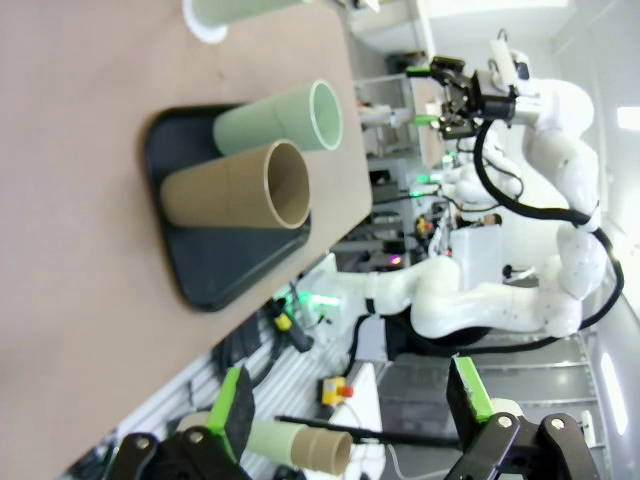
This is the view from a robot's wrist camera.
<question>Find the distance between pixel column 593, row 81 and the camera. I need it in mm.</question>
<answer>about 3158 millimetres</answer>
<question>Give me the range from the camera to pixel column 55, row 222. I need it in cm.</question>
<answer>about 27.5 centimetres</answer>
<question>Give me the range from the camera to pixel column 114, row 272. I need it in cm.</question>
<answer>about 33.6 centimetres</answer>
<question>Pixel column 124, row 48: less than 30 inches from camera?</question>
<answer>yes</answer>
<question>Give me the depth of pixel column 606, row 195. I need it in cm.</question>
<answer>about 335.0 centimetres</answer>
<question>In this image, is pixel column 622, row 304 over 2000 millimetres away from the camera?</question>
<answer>yes</answer>
